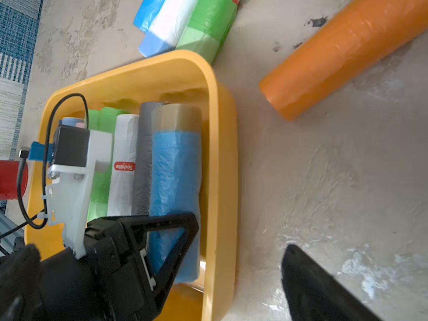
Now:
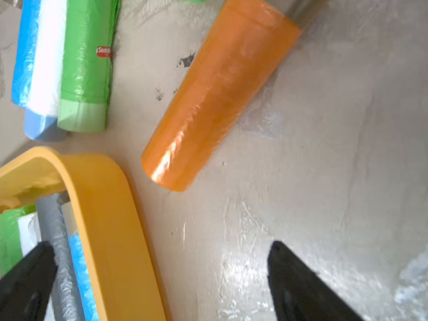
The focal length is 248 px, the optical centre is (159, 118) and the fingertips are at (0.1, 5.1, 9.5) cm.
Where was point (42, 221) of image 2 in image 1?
[142, 120]
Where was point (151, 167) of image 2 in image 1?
[271, 91]
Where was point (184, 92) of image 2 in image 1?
[320, 38]
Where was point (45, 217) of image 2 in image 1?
[145, 117]
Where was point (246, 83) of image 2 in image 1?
[388, 40]
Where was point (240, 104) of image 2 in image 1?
[371, 60]
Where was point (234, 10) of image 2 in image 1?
out of view
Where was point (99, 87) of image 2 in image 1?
[222, 27]
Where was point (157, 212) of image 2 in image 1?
[246, 142]
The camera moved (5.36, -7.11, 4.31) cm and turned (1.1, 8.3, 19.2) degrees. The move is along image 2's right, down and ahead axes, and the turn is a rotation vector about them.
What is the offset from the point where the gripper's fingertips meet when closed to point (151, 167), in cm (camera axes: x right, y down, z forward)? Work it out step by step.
Same point in image 1: (271, 91)
Lens distortion: small
With the camera's turn undone = (271, 91) rotated by (-1.1, -8.3, -19.2) degrees = (217, 69)
Shift in y = 69 − 167 = -98 px
Pixels from centre = 69 − 118 = -49 px
Depth = (focal length × move down − pixels from centre × move ahead) / shift = (248 × (-7.11) − (-49) × 4.31) / (-98) = (-1763.28 − (-211.19)) / (-98) = -1552.09 / (-98) = 15.8 cm
Right of the camera ≈ -0.5 cm
Down from the camera ≈ 2.9 cm
Offset = (right, down, depth) − fingertips = (-0.5, 2.9, 15.8) − (0.1, 5.1, 9.5) = (-0.6, -2.2, 6.3) cm
Between the fingers? no
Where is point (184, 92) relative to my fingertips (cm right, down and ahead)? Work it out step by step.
Same point in image 1: (320, 38)
Lens distortion: small
With the camera's turn undone = (320, 38) rotated by (-1.1, -8.3, -19.2) degrees = (242, 9)
Shift in y = 9 − 92 = -83 px
Pixels from centre = 9 − 118 = -109 px
Depth = (focal length × move down − pixels from centre × move ahead) / shift = (248 × (-7.11) − (-109) × 4.31) / (-83) = (-1763.28 − (-469.79)) / (-83) = -1293.49 / (-83) = 15.6 cm
Right of the camera = (x − centre x) × depth / focal length = (184 − 159) × 15.6 / 248 = 1.6 cm
Down from the camera = (y − centre y) × depth / focal length = (92 − 118) × 15.6 / 248 = -1.6 cm
Offset = (right, down, depth) − fingertips = (1.6, -1.6, 15.6) − (0.1, 5.1, 9.5) = (1.5, -6.7, 6.1) cm
Between the fingers? no
